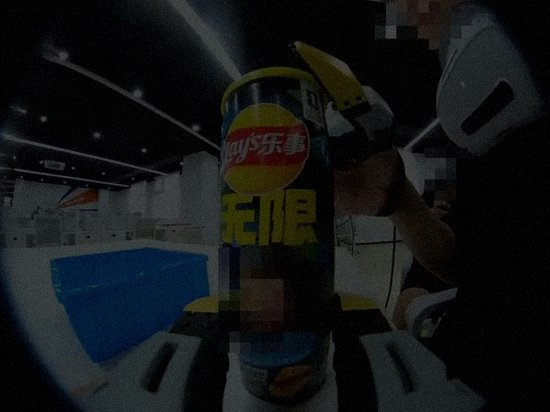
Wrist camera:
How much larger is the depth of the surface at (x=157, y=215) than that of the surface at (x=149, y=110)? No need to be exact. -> around 2565 mm
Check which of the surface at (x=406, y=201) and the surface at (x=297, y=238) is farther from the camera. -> the surface at (x=406, y=201)
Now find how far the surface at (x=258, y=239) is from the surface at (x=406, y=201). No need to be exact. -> around 218 mm
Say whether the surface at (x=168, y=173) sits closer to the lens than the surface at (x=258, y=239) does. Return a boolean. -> false
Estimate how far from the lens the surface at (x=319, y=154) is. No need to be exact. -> around 80 mm
